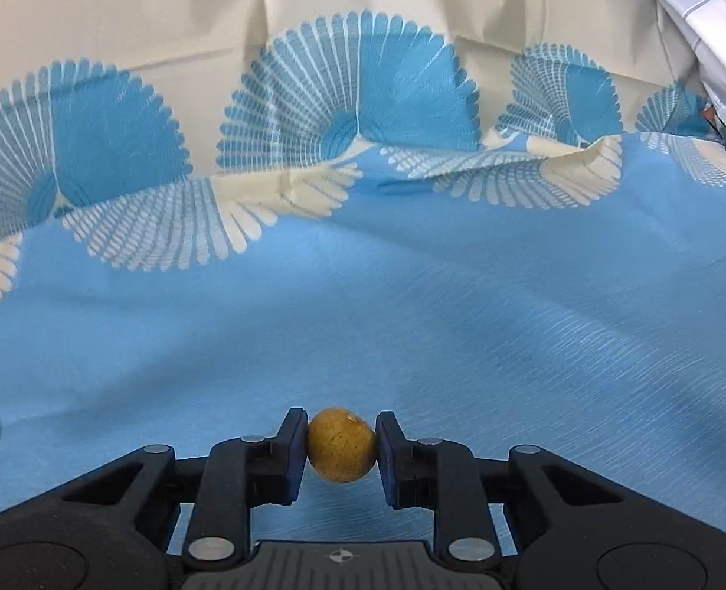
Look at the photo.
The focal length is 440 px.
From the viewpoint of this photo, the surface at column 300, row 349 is 22 centimetres away.
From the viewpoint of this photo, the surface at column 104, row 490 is 7 centimetres away.
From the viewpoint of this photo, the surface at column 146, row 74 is 33 centimetres away.
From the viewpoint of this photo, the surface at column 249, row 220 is 32 centimetres away.
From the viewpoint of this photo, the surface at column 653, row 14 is 48 centimetres away.
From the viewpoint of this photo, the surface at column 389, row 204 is 34 centimetres away.
